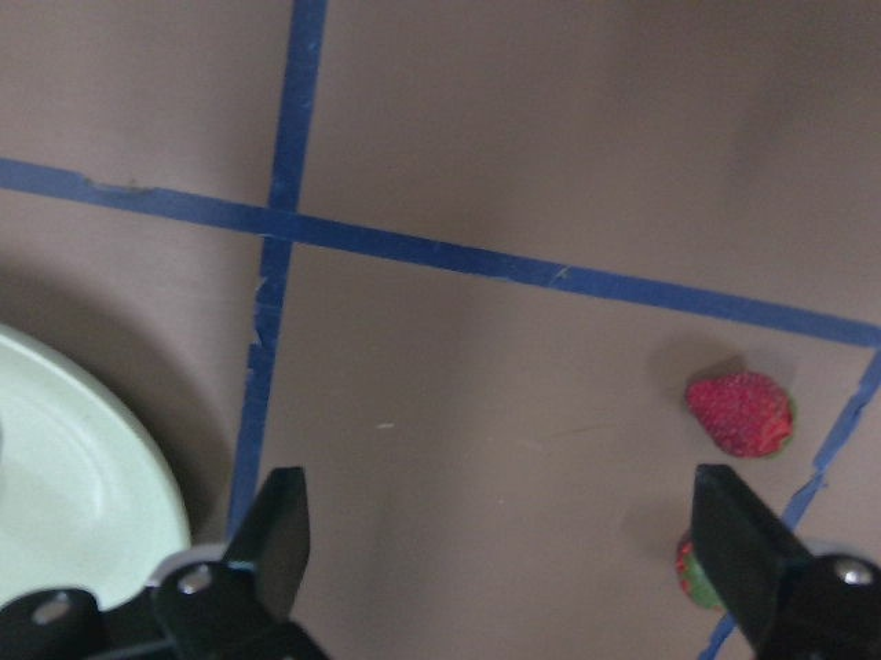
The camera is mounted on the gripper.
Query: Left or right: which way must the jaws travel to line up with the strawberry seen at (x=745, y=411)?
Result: Should be right.
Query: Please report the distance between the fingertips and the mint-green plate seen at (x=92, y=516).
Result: roughly 0.180 meters
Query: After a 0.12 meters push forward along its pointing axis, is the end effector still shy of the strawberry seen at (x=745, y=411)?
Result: nope
